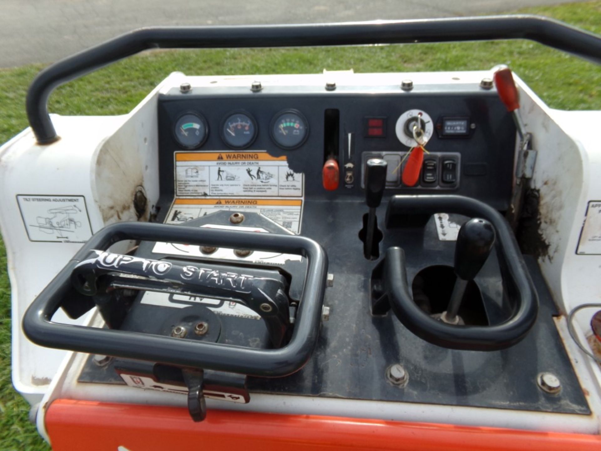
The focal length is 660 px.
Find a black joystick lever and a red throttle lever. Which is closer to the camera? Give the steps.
Black joystick lever: pixel (468, 261), depth ≈ 73.9 cm
Red throttle lever: pixel (510, 97), depth ≈ 97.9 cm
Compare the depths: 73.9 < 97.9
Closer to the camera: black joystick lever
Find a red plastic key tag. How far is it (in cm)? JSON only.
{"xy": [413, 166], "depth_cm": 100.2}
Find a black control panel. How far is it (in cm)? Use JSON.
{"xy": [348, 136], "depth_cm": 108.2}
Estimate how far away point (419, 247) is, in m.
0.96
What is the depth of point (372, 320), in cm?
85.5
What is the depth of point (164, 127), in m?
1.13
